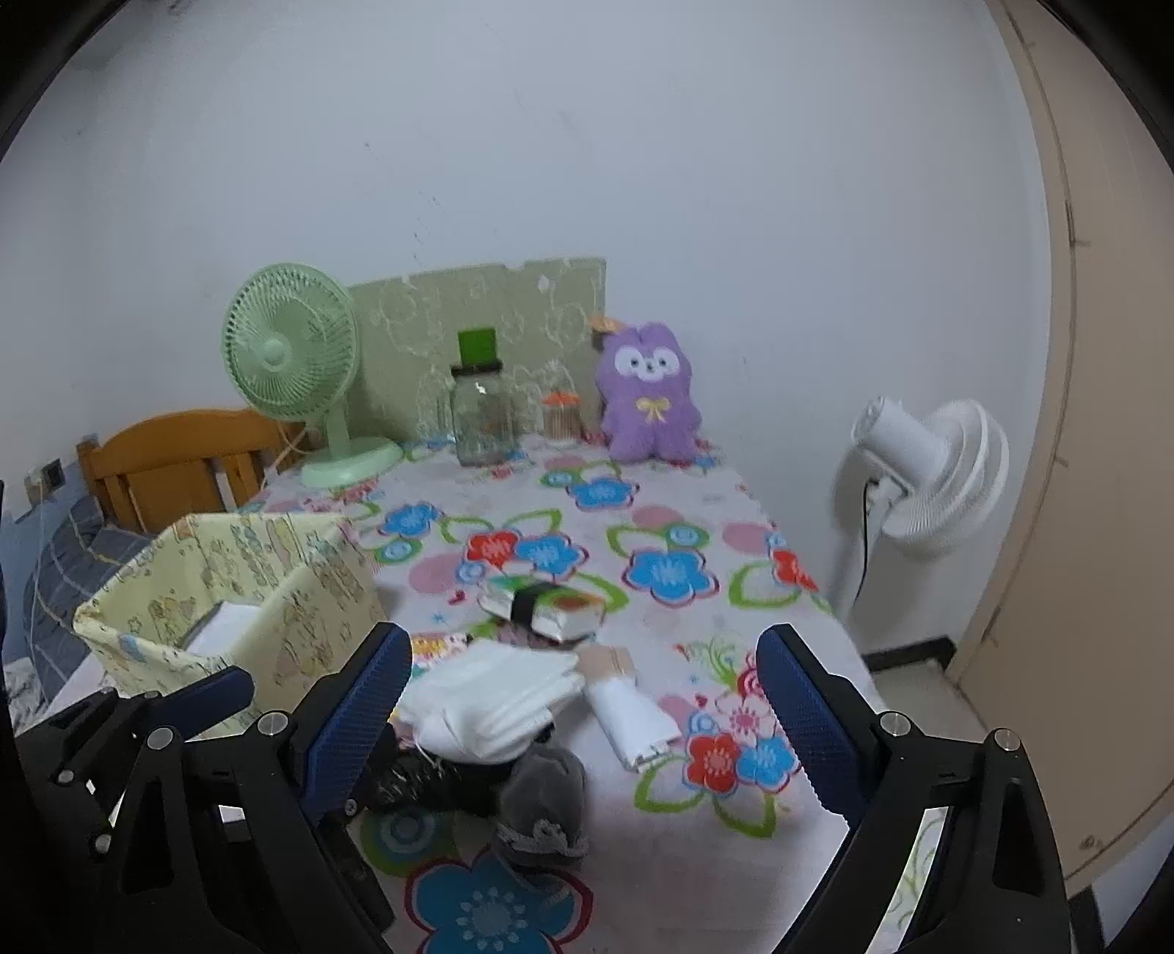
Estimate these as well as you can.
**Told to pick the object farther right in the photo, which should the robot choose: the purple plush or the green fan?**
The purple plush.

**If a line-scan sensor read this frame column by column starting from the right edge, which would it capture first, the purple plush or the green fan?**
The purple plush.

